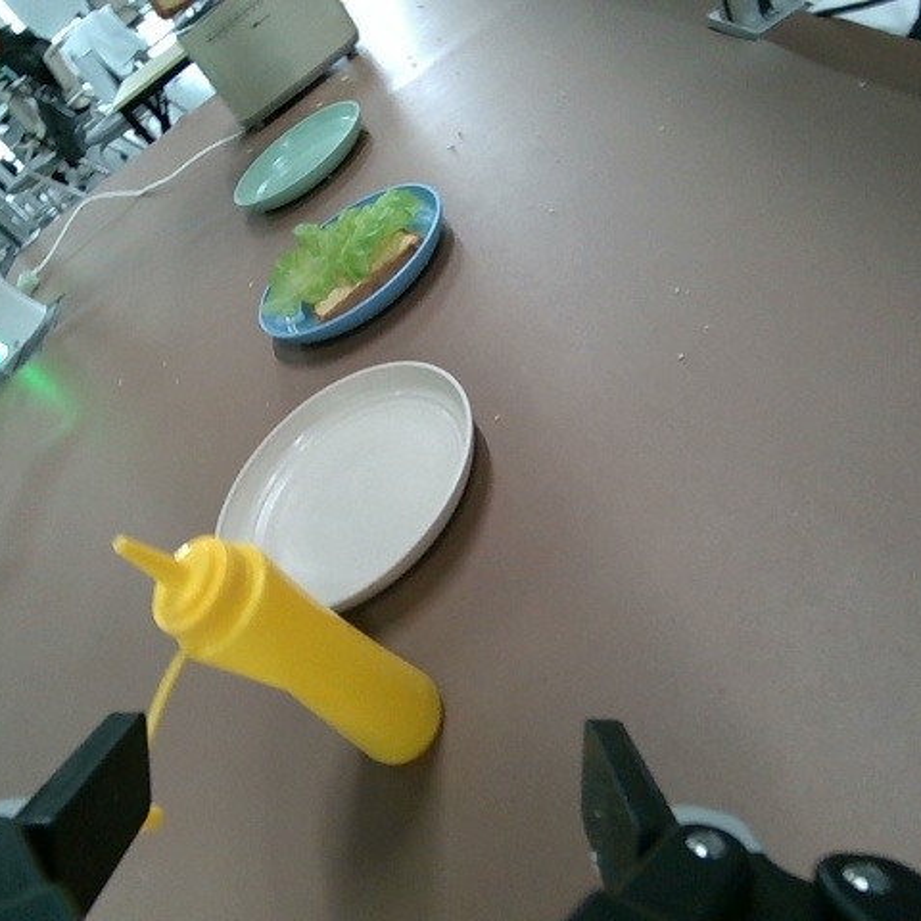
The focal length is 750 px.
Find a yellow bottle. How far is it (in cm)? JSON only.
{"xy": [227, 603], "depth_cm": 26.2}
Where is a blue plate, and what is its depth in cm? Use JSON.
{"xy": [304, 327], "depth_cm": 65.1}
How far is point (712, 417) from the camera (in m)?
0.378
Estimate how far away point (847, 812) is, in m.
0.246
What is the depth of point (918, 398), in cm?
32.6
